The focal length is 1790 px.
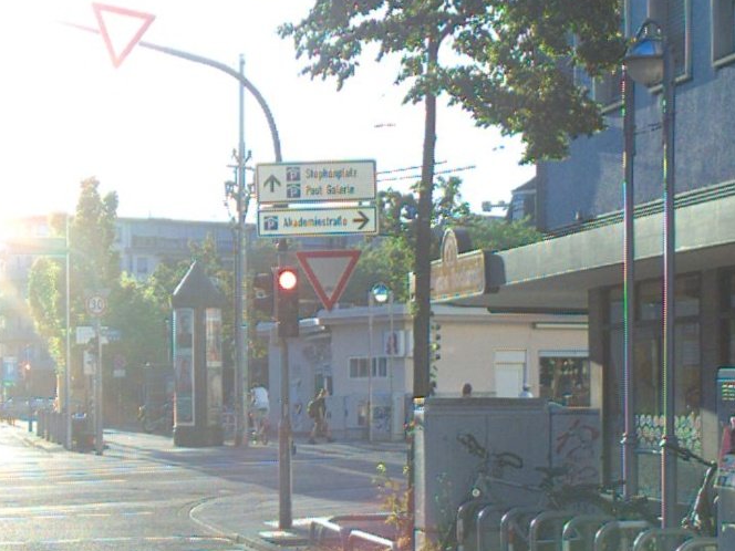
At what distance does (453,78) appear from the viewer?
644 inches

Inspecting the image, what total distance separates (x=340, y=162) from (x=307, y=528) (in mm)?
4316

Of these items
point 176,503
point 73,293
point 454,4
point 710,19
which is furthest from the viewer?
point 73,293

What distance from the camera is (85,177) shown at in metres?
58.7

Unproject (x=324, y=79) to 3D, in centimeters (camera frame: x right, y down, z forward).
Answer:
(-40, -169, 1631)

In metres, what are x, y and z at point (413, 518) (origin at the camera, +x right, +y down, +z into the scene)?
(0.44, 2.19, 16.93)

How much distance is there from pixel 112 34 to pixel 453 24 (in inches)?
239

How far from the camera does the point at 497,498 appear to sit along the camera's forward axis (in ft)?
48.1

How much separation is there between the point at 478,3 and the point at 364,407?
125ft

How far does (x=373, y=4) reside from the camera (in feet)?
52.6

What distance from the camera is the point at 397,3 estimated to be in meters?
15.9

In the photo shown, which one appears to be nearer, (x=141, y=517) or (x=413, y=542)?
(x=413, y=542)

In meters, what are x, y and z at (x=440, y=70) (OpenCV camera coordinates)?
(0.63, -1.74, 16.22)

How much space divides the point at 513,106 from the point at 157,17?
6821 millimetres

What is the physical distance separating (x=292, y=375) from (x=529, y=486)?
176 feet

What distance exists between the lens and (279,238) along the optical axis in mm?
22229

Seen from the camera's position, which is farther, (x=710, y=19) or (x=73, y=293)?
(x=73, y=293)

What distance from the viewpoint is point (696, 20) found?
2161 cm

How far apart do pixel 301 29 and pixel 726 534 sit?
8055 millimetres

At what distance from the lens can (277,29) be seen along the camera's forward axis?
1636cm

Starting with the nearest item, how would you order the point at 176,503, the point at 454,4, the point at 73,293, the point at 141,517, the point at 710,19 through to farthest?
the point at 454,4
the point at 710,19
the point at 141,517
the point at 176,503
the point at 73,293

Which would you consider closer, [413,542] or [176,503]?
[413,542]

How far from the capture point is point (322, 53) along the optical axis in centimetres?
1618
